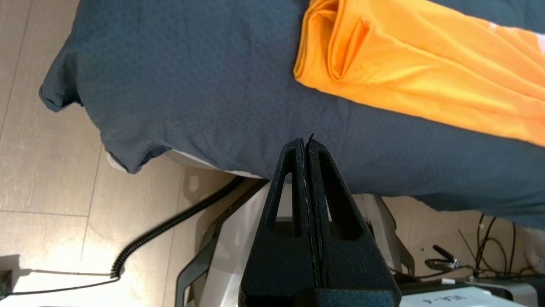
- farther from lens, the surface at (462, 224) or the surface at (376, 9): the surface at (462, 224)
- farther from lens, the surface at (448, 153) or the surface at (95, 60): the surface at (448, 153)
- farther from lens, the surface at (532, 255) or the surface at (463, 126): the surface at (532, 255)
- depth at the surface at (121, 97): 27.8 centimetres
